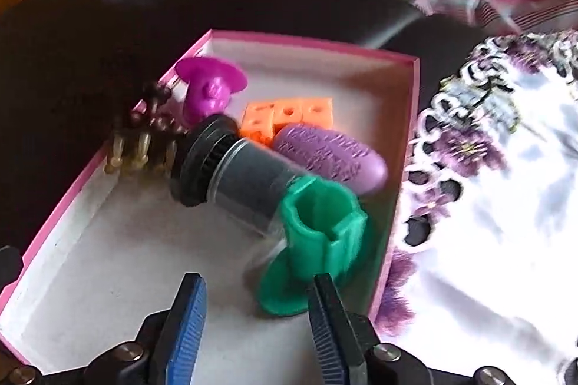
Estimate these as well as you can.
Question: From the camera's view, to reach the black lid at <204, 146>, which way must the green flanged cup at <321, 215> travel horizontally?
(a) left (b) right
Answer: a

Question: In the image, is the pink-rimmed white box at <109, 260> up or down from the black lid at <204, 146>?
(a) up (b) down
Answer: b

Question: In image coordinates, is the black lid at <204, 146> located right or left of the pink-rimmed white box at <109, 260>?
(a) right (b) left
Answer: a

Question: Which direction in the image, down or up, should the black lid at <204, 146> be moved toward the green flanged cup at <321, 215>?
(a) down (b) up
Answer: a

